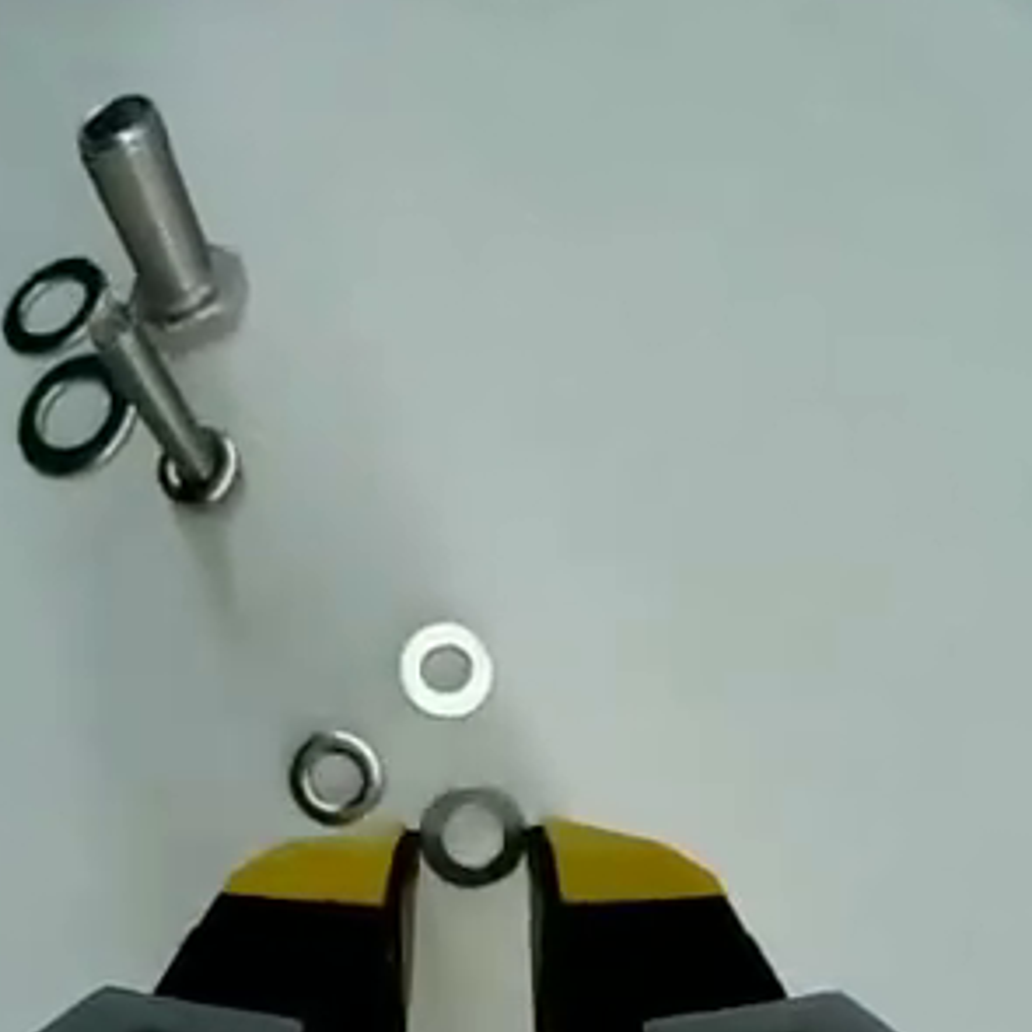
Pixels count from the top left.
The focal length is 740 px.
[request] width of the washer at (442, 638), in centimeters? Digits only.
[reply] 1.9
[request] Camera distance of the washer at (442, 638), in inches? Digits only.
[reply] 6.0
